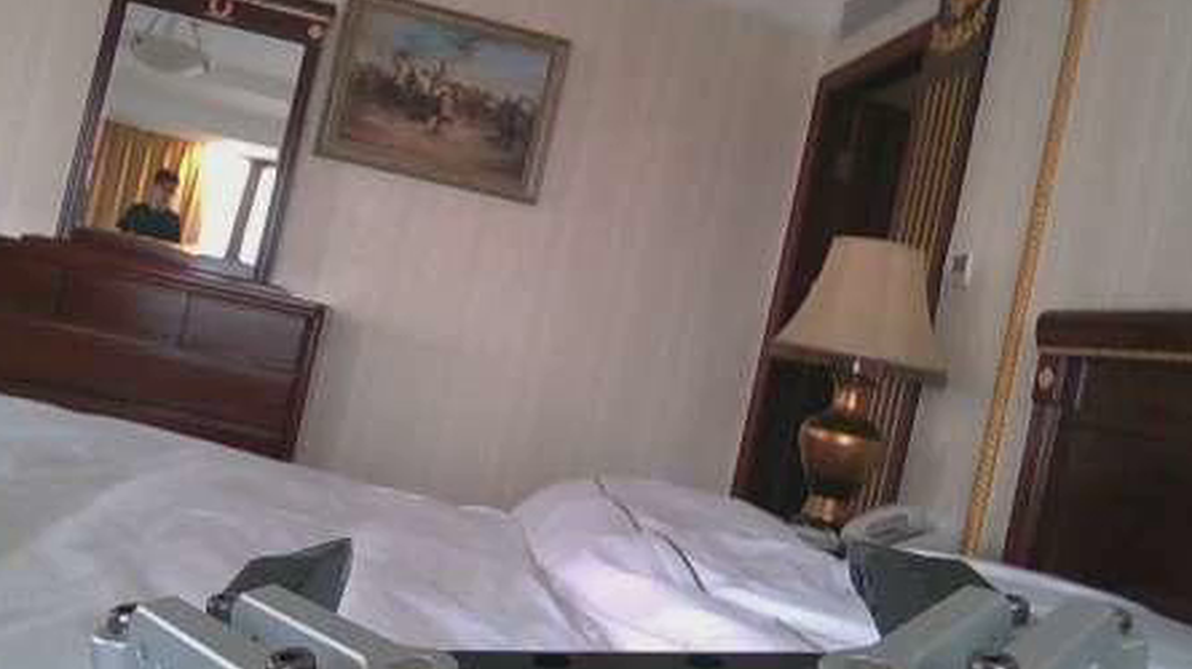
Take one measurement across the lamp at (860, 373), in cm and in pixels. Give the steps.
Actual span ~ 57.9 cm
Edge pixels: (838, 237), (876, 472)
Span in pixels = sqrt((876 - 838)**2 + (472 - 237)**2) = 238 px
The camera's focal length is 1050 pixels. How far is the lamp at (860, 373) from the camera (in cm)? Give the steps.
Distance = focal length * actual span / span in pixels = 1050 * 57.9 / 238 = 255.4 cm
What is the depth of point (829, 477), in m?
2.51
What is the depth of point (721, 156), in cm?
378.9
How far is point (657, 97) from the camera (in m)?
3.75
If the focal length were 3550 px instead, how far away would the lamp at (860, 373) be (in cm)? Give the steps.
Distance = focal length * actual span / span in pixels = 3550 * 57.9 / 238 = 863.6 cm
